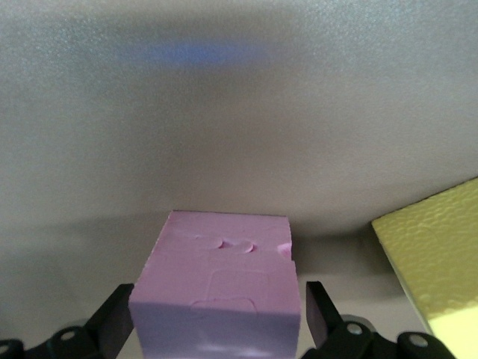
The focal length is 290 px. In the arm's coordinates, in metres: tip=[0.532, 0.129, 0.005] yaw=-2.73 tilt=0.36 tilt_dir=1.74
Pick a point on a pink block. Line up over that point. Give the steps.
Pink block: at (214, 295)
Going straight down, the gripper lands at: (223, 274)
Gap right in the image: about 0.005 m, after correcting for the viewing angle (in raw pixels, the point is left of the landing spot)
Gap up in the image: about 0.041 m, after correcting for the viewing angle (in raw pixels, the point is below the landing spot)
Image right, in the arm's axes = (cos(yaw), sin(yaw)) = (cos(-2.73), sin(-2.73)) = (-0.916, -0.400)
Image up, in the arm's axes = (-sin(yaw), cos(yaw)) = (0.400, -0.916)
Move = gap right * image right + gap up * image up = 0.005 * (-0.916, -0.400) + 0.041 * (0.400, -0.916) = (0.012, -0.040) m
Goal = tip + move = (0.532, 0.129) + (0.012, -0.040) = (0.544, 0.089) m
Distance to move = sqrt(0.012^2 + (-0.040)^2) = 0.042 m
Lined up already (within 0.02 m)? 0.042 >= 0.02, so no
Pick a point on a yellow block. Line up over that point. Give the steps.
Yellow block: at (429, 238)
Going straight down, the gripper lands at: (223, 274)
Gap right in the image: about 0.095 m
Gap up in the image: about 0.047 m
Image right, in the arm's axes = (cos(yaw), sin(yaw)) = (cos(-2.73), sin(-2.73)) = (-0.916, -0.400)
Image up, in the arm's axes = (-sin(yaw), cos(yaw)) = (0.400, -0.916)
Move = gap right * image right + gap up * image up = 0.095 * (-0.916, -0.400) + 0.047 * (0.400, -0.916) = (-0.068, -0.081) m
Goal = tip + move = (0.532, 0.129) + (-0.068, -0.081) = (0.464, 0.048) m
Distance to move = sqrt((-0.068)^2 + (-0.081)^2) = 0.106 m
Lined up already (within 0.02 m)? 0.106 >= 0.02, so no
